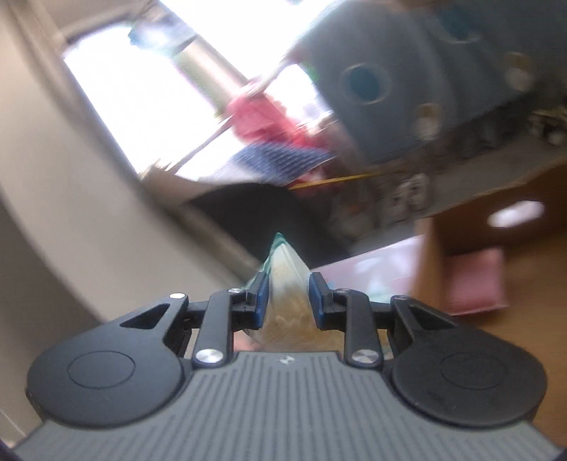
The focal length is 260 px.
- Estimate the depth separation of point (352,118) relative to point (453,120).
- 0.9 ft
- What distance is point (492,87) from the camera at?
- 2.8 ft
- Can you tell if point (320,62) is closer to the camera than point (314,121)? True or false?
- true
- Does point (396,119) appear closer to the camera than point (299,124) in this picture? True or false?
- true
